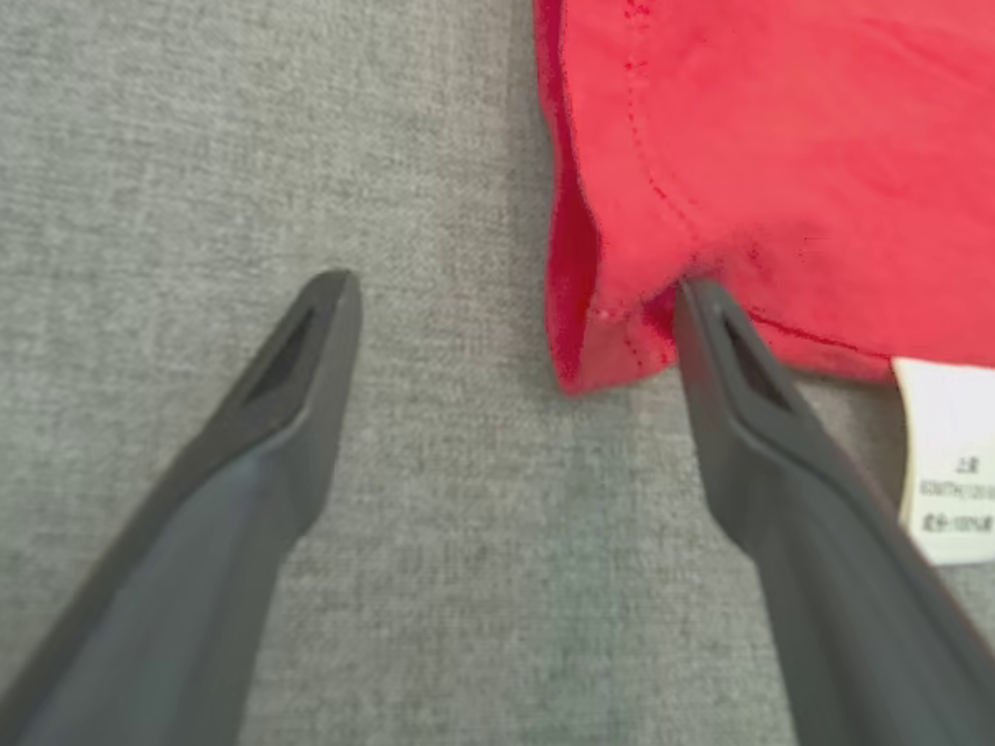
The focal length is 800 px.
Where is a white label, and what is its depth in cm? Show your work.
Pixel: (969, 404)
Edges: (960, 366), (960, 563)
Span in pixels = 563 − 366 = 197 px
Real span ≈ 3.1 cm
Distance from the camera = focal length × real span ÷ span in pixels = 800 × 3.1 ÷ 197 = 12.6 cm
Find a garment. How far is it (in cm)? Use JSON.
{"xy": [969, 95], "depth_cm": 17.5}
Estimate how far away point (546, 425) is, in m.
0.110
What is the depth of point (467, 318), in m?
0.112
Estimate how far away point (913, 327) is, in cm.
14.0
